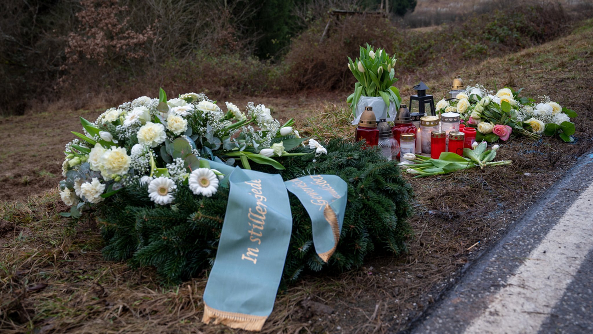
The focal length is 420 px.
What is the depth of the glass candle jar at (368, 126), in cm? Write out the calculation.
Edge pixels: (369, 106), (367, 146)
Physical size ≈ 27.7 cm
Size in pixels = √((369 - 367)² + (146 - 106)²) = 40 px
Depth = focal length × physical size / size in pixels = 420 × 27.7 / 40 = 290.9 cm
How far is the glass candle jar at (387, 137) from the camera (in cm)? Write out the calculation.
Edge pixels: (378, 122), (395, 159)
Physical size ≈ 29.1 cm
Size in pixels = √((395 - 378)² + (159 - 122)²) = 41 px
Depth = focal length × physical size / size in pixels = 420 × 29.1 / 41 = 298.1 cm
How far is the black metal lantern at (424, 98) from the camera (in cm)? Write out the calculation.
Edge pixels: (422, 82), (422, 115)
Physical size ≈ 27.3 cm
Size in pixels = 115 - 82 = 33 px
Depth = focal length × physical size / size in pixels = 420 × 27.3 / 33 = 347.5 cm
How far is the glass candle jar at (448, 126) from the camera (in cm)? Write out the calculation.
Edge pixels: (447, 112), (447, 151)
Physical size ≈ 30.1 cm
Size in pixels = 151 - 112 = 39 px
Depth = focal length × physical size / size in pixels = 420 × 30.1 / 39 = 324.2 cm
